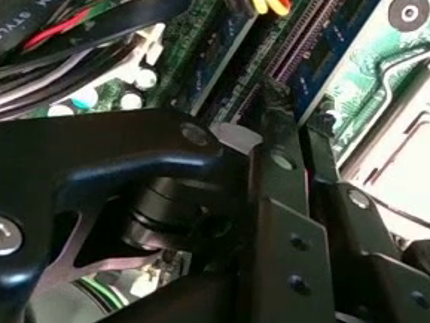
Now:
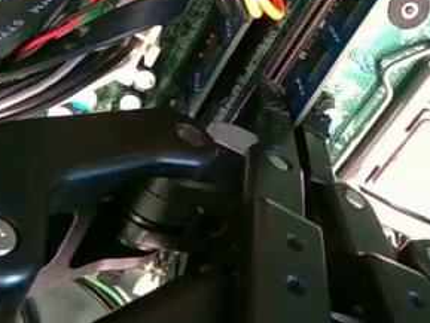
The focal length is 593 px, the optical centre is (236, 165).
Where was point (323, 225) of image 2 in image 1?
[327, 225]
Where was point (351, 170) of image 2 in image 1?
[350, 172]
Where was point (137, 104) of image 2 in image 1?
[138, 104]
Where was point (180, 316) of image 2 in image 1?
on the gripper
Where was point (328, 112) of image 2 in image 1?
[330, 112]
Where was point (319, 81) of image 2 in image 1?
[322, 81]
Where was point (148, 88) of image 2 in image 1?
[149, 87]
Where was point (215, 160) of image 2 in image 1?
[219, 159]
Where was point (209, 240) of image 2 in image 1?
[211, 235]
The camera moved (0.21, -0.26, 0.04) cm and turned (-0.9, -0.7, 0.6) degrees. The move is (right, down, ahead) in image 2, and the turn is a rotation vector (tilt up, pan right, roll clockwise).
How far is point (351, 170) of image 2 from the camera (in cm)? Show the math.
Match in image 1: (350, 172)
Lens distortion: small
Without the rotation = (350, 172) rotated by (0.9, 0.7, -0.6) degrees = (358, 161)
Disparity in y = 161 − 170 = -9 px, too small to triangulate
Depth by eye ≈ 18.9 cm
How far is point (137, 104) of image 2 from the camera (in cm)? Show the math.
Match in image 1: (138, 104)
Lens distortion: small
Without the rotation = (138, 104) rotated by (0.9, 0.7, -0.6) degrees = (145, 96)
Disparity in x = 145 − 137 = 8 px, too small to triangulate
Depth by eye ≈ 16.6 cm
